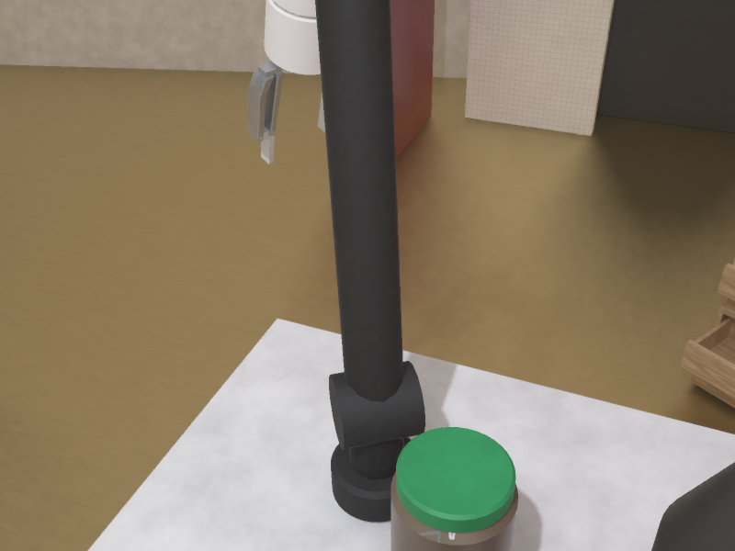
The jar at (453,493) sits 443mm from the camera.
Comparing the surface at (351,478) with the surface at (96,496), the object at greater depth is the surface at (96,496).
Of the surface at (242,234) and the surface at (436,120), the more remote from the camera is the surface at (436,120).
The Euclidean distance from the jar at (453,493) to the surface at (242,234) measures 1894mm.
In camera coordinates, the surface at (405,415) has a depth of 556mm.
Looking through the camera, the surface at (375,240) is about 494mm away.
